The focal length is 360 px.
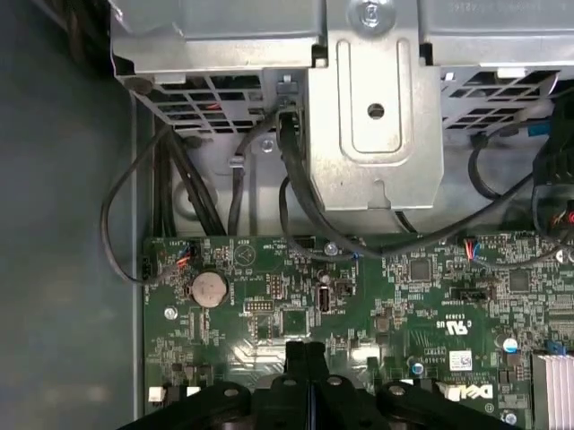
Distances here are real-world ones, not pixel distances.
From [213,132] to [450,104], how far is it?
13.0 cm

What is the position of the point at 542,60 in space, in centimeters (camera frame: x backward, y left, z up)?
(-13.2, -9.7, 6.0)

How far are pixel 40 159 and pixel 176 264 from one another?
0.08 m

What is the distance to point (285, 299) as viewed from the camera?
20.7cm

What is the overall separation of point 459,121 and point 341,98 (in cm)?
10.6

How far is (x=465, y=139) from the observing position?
225 mm

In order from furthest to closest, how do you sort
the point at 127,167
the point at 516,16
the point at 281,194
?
the point at 281,194
the point at 127,167
the point at 516,16

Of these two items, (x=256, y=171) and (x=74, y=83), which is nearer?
(x=74, y=83)

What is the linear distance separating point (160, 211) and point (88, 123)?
0.08 meters

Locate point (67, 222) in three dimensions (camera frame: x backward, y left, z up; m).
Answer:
(-0.141, 0.087, -0.001)

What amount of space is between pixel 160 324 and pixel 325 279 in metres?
0.10

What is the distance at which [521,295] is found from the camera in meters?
0.21

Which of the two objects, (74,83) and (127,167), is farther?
(127,167)

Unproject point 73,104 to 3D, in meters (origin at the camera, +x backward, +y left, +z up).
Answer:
(-0.147, 0.088, 0.048)

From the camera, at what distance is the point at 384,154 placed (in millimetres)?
128

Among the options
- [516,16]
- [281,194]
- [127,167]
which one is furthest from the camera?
[281,194]

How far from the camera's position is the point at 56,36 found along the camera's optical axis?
136 mm

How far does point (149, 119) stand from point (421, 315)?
19.9 centimetres

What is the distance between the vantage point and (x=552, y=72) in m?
0.14

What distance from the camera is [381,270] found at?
20.8 cm

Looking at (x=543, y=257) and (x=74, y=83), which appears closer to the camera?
(x=74, y=83)

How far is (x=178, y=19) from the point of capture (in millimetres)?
131

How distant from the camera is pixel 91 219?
160mm
